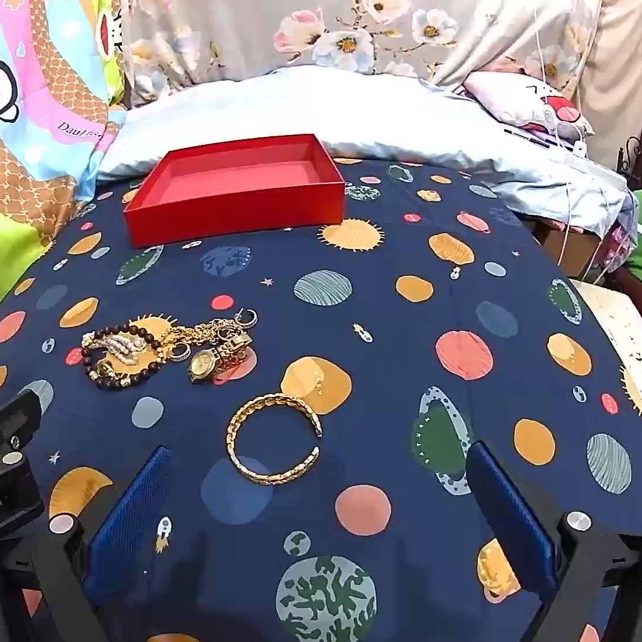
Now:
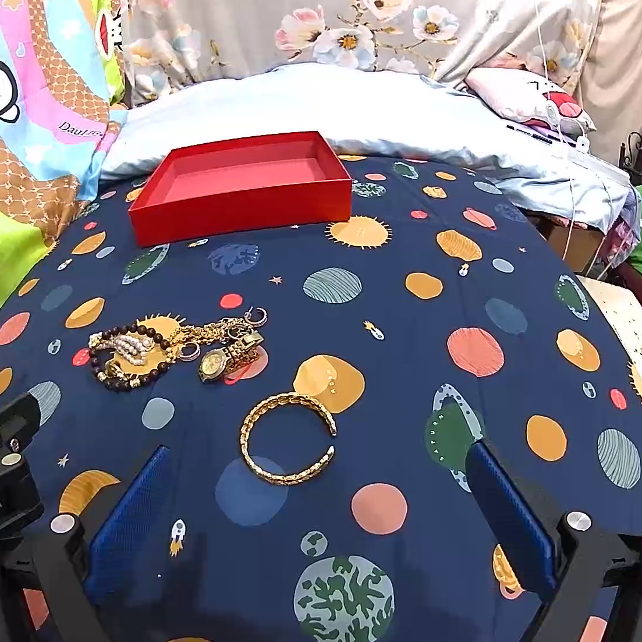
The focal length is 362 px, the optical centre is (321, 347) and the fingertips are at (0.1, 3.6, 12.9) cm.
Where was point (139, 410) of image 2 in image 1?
[129, 409]
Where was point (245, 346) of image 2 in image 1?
[234, 347]
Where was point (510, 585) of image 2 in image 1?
[495, 589]
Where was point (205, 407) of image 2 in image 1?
[194, 407]
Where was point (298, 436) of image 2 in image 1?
[284, 437]
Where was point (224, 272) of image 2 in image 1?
[216, 274]
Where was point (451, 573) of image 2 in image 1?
[436, 575]
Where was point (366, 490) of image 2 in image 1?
[350, 492]
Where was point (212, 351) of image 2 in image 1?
[201, 351]
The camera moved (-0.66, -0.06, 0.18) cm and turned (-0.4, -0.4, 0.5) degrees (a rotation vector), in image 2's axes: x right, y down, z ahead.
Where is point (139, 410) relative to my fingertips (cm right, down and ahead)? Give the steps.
In image 1: (129, 409)
Lens distortion: too large to triangulate
Depth by eye ≈ 22.1 cm
Right of the camera ≈ -12.4 cm
Down from the camera ≈ 4.3 cm
Offset = (right, down, depth) − fingertips = (-12.4, 4.3, 22.1) − (0.1, 3.6, 12.9) = (-12.5, 0.7, 9.2) cm
Would closing now pinch that exact spot? no
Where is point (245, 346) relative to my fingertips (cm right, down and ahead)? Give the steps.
In image 1: (234, 347)
Lens distortion: small
Corrected for the turn = (234, 347) rotated by (0.4, 0.4, -0.5) degrees = (237, 345)
Shift in x = 237 − 245 = -8 px, too small to triangulate
Depth by eye ≈ 24.3 cm
Right of the camera = (x − centre x) × depth / focal length = (245 − 321) × 24.3 / 362 = -5.1 cm
Down from the camera = (y − centre y) × depth / focal length = (346 − 347) × 24.3 / 362 = -0.1 cm
Offset = (right, down, depth) − fingertips = (-5.1, -0.1, 24.3) − (0.1, 3.6, 12.9) = (-5.2, -3.7, 11.4) cm
Would closing now pinch that exact spot? no
